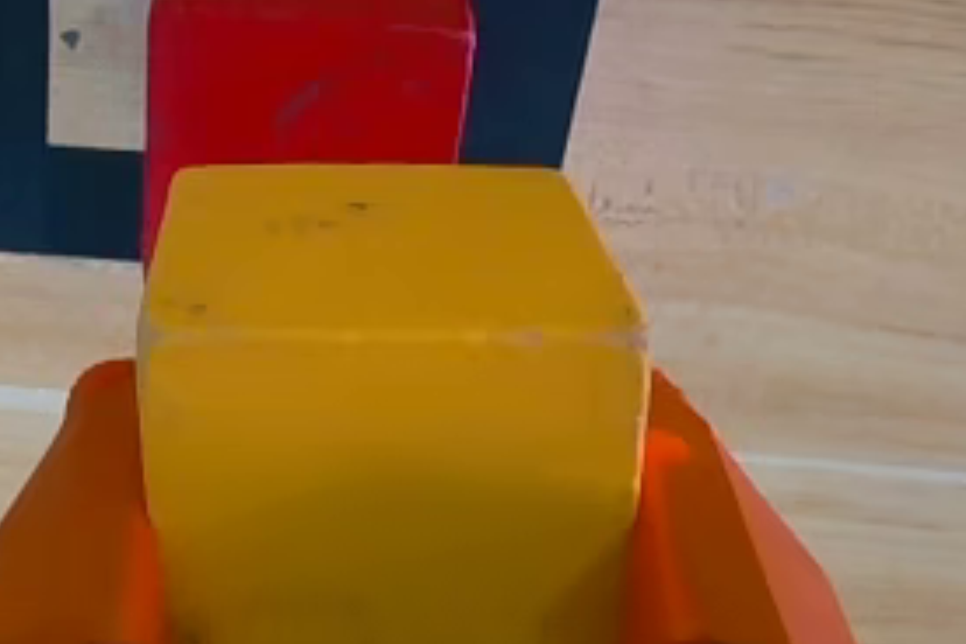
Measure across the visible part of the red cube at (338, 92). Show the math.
True span ≈ 3.9 cm
Endpoints: (149, 86), (468, 97)
Span in the image = √((468 − 149)² + (97 − 86)²) = 319 px
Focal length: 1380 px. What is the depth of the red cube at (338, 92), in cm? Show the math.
Depth = focal length × true span / span in the image = 1380 × 3.9 / 319 = 16.9 cm
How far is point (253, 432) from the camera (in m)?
0.115
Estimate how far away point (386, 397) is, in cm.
11.4
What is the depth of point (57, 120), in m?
0.217
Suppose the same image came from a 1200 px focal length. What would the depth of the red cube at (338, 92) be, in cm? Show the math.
Depth = focal length × true span / span in the image = 1200 × 3.9 / 319 = 14.7 cm
